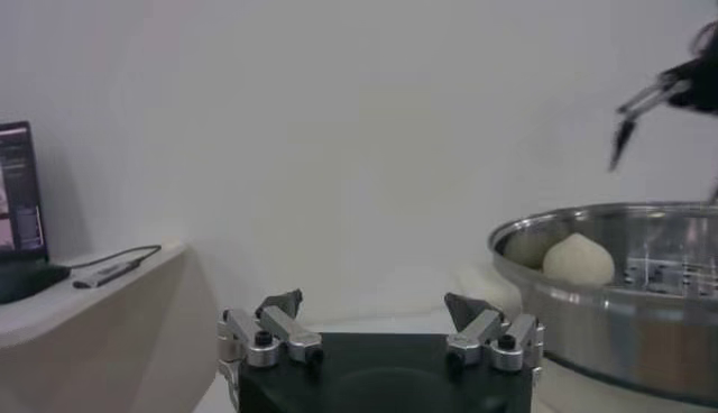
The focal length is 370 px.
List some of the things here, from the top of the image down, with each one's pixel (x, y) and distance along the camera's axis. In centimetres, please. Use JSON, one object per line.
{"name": "white steamed bun", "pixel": [577, 259], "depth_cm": 42.8}
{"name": "black laptop", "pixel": [26, 271], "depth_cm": 51.6}
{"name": "metal steamer pot", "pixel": [653, 330], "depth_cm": 24.9}

